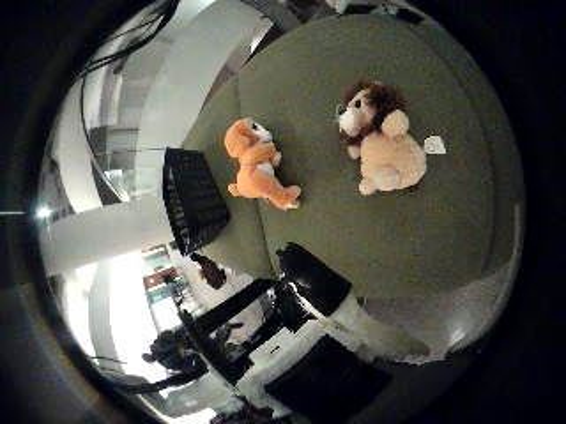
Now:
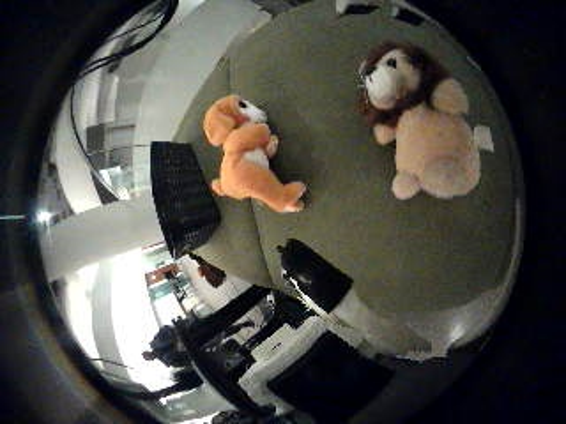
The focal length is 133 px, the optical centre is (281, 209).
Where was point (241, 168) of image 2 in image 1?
[255, 176]
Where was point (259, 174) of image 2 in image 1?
[267, 180]
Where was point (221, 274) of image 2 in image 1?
[222, 276]
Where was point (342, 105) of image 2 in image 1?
[328, 127]
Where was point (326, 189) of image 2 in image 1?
[316, 191]
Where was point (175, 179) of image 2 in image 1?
[191, 182]
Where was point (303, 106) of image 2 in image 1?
[299, 128]
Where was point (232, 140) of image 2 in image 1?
[248, 155]
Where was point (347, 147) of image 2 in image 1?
[331, 159]
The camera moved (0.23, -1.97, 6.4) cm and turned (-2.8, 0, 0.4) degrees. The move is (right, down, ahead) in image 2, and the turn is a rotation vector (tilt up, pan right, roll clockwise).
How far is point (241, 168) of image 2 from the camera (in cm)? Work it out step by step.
Match in image 1: (255, 176)
Lens distortion: small
With the camera's turn undone = (255, 176) rotated by (2.8, 0, -0.4) degrees = (254, 169)
Parallax in x = 254 − 241 = 13 px
Pixels from centre = 254 − 281 = -27 px
Depth = (focal length × move right − pixels from centre × move ahead) / parallax = (133 × 0.23 − (-27) × 6.4) / 13 = (30.59 − (-172.8)) / 13 = 203.39 / 13 = 15.6 cm
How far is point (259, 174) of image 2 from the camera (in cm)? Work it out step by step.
Match in image 1: (267, 180)
Lens distortion: small
With the camera's turn undone = (267, 180) rotated by (2.8, 0, -0.4) degrees = (267, 173)
Parallax in x = 267 − 259 = 8 px, too small to triangulate
Depth by eye ≈ 15.6 cm
